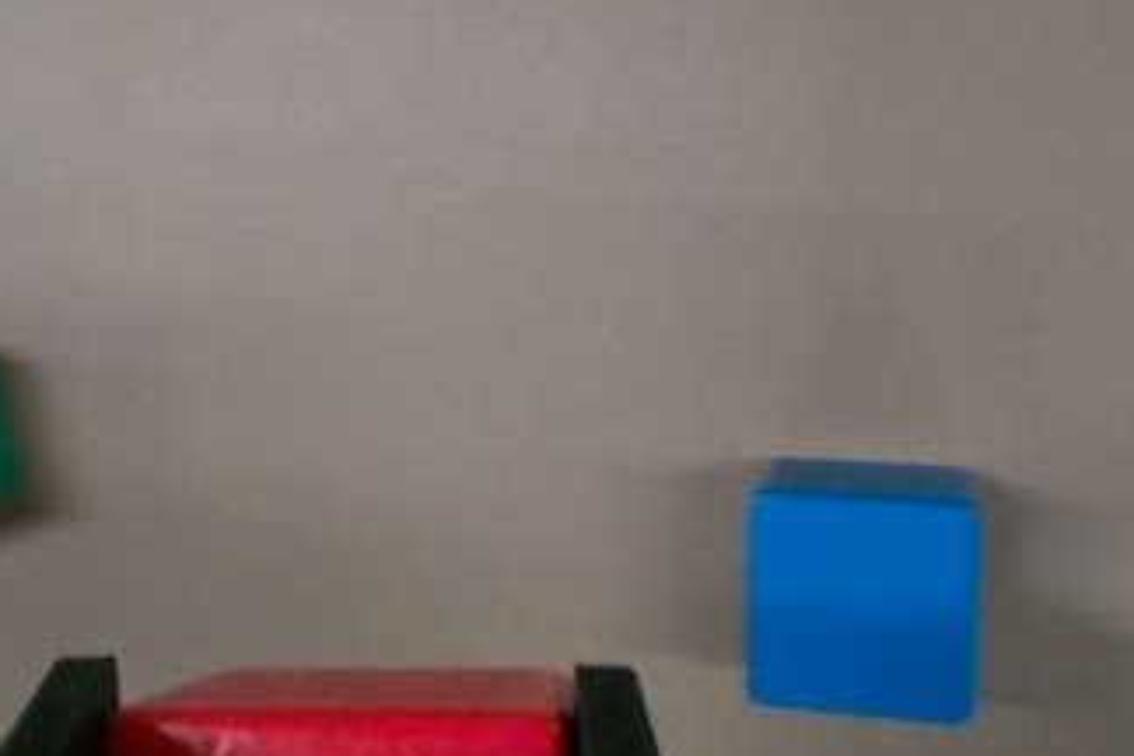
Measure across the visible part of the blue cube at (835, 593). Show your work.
Physical size ≈ 5.0 cm
Endpoints: (743, 593), (981, 593)
Apparent size = 981 − 743 = 238 px
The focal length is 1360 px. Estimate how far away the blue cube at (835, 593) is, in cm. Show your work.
Distance from the camera = focal length × physical size ÷ apparent size = 1360 × 5.0 ÷ 238 = 28.6 cm
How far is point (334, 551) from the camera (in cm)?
39.6
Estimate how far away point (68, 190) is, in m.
0.424
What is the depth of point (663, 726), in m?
0.364
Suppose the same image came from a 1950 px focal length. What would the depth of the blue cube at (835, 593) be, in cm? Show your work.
Distance from the camera = focal length × physical size ÷ apparent size = 1950 × 5.0 ÷ 238 = 41.0 cm
